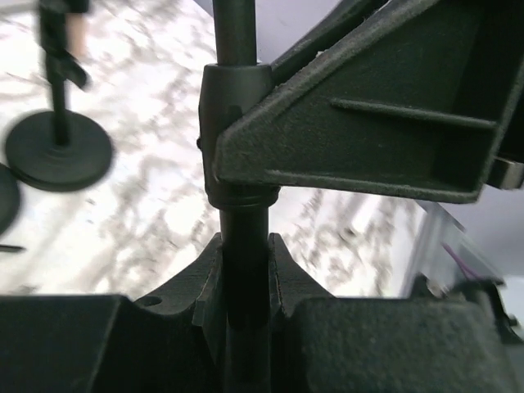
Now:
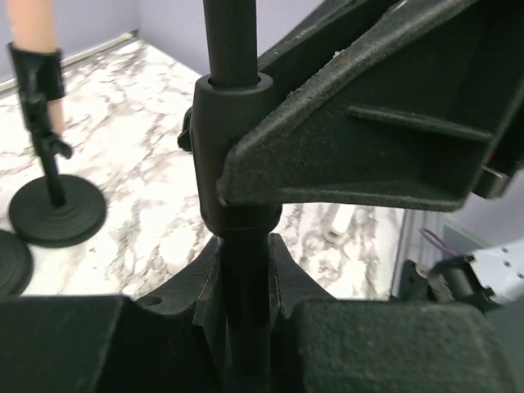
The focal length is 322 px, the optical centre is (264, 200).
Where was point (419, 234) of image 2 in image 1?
[435, 249]
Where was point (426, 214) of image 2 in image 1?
[444, 229]
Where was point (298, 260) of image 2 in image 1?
[309, 254]
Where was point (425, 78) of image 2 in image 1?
moved
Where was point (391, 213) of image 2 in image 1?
[409, 221]
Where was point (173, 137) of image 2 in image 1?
[195, 96]
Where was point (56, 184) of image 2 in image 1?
[61, 119]
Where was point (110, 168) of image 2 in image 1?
[123, 115]
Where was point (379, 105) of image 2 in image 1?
moved
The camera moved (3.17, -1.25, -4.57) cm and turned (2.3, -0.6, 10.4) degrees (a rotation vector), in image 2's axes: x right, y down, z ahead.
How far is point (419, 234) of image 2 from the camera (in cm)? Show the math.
Same point in image 1: (435, 249)
Lens distortion: small
With the camera's turn undone = (435, 249) rotated by (-2.3, 0.6, -10.4) degrees = (447, 230)
Disparity in x = 447 - 419 = 28 px
Pixels from centre = 447 - 264 = 183 px
Depth = (focal length * move right - pixels from centre * move ahead) / disparity = (322 * 3.17 - 183 * (-4.57)) / 28 = (1020.74 - (-836.31)) / 28 = 1857.05 / 28 = 66.3 cm
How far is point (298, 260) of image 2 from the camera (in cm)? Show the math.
Same point in image 1: (309, 254)
Lens distortion: small
With the camera's turn undone = (309, 254) rotated by (-2.3, 0.6, -10.4) degrees = (323, 258)
Disparity in x = 323 - 298 = 25 px
Pixels from centre = 323 - 264 = 59 px
Depth = (focal length * move right - pixels from centre * move ahead) / disparity = (322 * 3.17 - 59 * (-4.57)) / 25 = (1020.74 - (-269.63)) / 25 = 1290.37 / 25 = 51.6 cm
